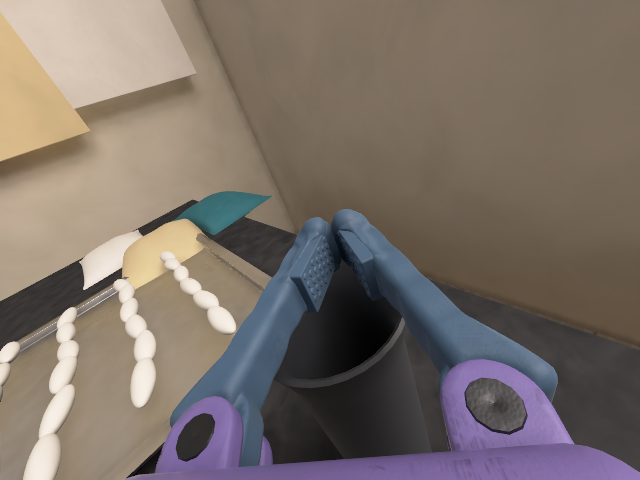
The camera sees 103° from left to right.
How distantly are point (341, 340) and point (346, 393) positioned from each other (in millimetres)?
98

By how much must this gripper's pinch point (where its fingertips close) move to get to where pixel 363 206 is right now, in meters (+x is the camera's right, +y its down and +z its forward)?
(0.238, -0.188, 1.316)

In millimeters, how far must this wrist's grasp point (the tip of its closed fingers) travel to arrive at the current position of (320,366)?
124

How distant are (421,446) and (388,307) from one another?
11.8cm

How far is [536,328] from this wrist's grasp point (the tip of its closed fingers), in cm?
32.0

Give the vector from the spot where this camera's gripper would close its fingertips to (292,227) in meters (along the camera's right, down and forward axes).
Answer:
(-0.252, -0.109, 2.135)

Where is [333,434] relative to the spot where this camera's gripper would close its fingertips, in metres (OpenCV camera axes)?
(-0.001, 0.119, 0.018)

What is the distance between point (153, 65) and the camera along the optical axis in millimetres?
1327

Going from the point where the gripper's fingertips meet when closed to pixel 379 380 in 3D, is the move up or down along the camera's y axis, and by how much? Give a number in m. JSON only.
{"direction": "down", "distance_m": 0.068}

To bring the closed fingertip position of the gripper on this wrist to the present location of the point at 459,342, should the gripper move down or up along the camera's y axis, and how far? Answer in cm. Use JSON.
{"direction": "down", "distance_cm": 2.6}

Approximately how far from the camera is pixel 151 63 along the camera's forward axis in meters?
1.320

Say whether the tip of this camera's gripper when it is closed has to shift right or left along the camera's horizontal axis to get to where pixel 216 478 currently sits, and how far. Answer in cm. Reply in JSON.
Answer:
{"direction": "left", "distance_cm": 2.6}

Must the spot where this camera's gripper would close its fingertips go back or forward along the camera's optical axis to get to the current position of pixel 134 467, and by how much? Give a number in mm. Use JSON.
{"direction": "forward", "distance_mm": 159}

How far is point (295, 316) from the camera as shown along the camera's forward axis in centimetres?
10.1

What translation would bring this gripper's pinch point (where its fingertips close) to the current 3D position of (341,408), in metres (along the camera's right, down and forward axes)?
(0.002, 0.086, -0.008)

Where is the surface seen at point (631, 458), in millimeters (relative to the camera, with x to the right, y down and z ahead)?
(248, 174, 204)

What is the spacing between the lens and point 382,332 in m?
0.191

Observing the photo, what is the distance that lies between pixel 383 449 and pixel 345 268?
0.368 feet

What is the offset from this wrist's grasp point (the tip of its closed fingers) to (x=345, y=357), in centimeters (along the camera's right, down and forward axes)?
(1.4, 10.4, 8.6)

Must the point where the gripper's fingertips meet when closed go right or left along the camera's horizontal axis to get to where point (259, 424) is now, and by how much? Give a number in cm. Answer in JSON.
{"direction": "left", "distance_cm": 2.5}
